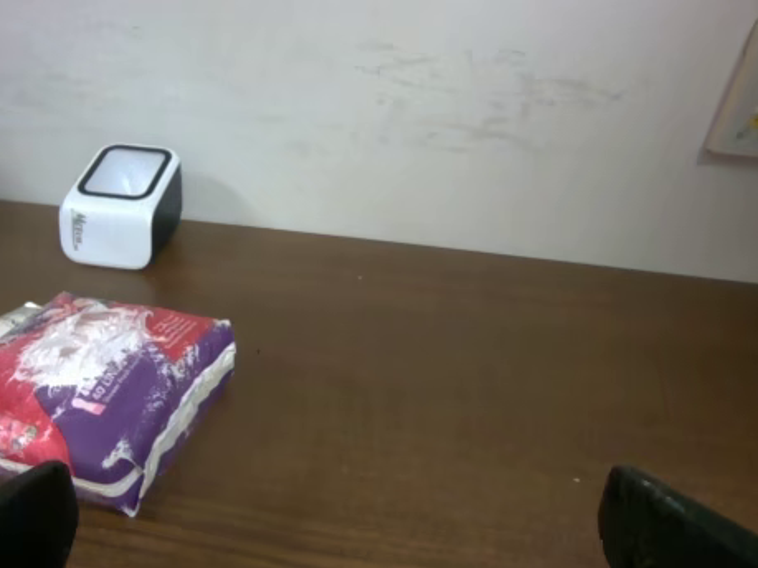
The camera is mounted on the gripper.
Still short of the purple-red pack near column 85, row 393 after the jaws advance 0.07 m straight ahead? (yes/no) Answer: Yes
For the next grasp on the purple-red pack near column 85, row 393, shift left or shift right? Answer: Left
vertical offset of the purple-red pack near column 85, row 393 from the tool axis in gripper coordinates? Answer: Down by 0.088 m
